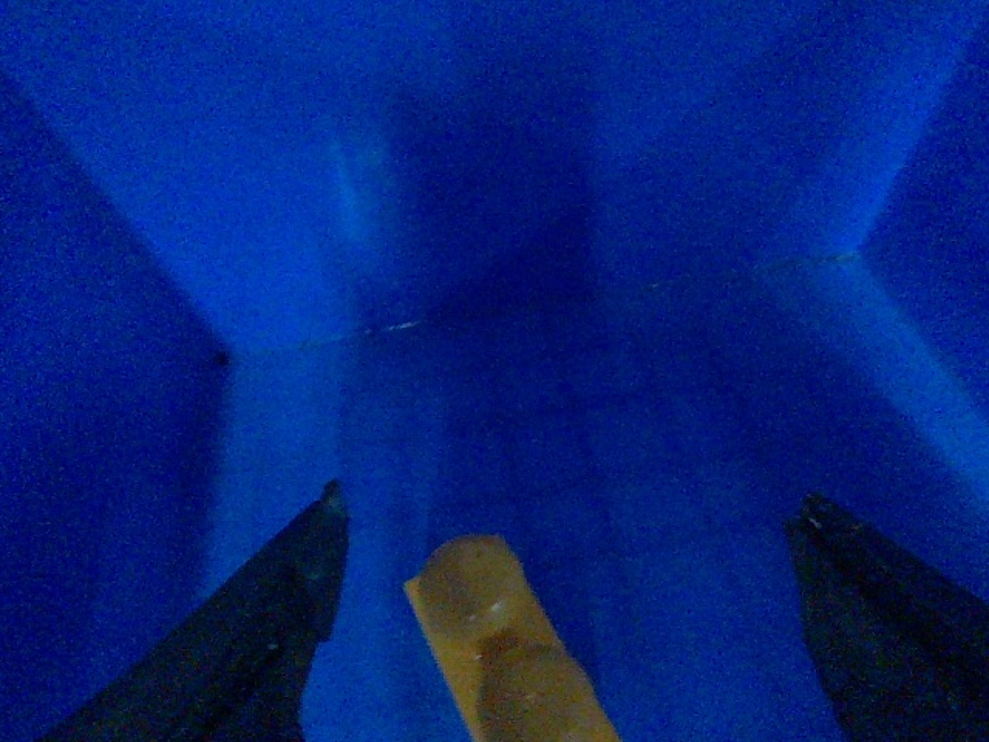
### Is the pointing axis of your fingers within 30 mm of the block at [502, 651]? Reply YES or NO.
NO

